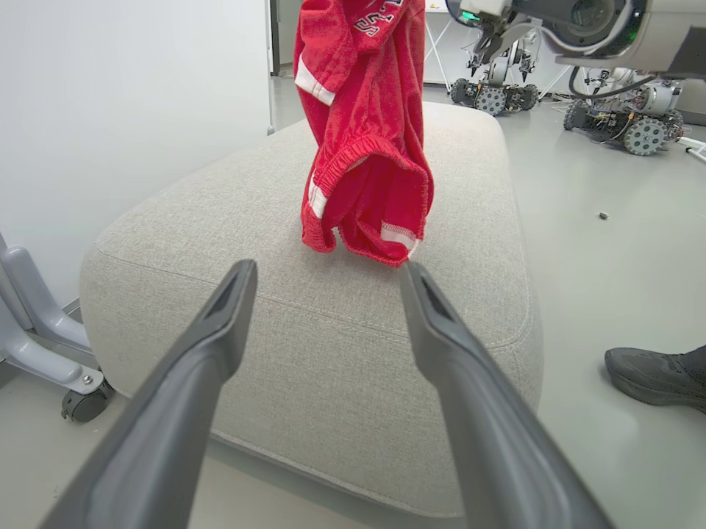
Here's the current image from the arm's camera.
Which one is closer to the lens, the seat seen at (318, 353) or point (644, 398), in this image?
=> the seat seen at (318, 353)
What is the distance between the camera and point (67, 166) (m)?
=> 0.604 m
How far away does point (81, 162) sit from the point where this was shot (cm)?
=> 62.7 cm
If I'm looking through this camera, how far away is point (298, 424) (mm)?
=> 375 mm
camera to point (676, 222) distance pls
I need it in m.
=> 1.396 m
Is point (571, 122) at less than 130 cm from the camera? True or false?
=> false
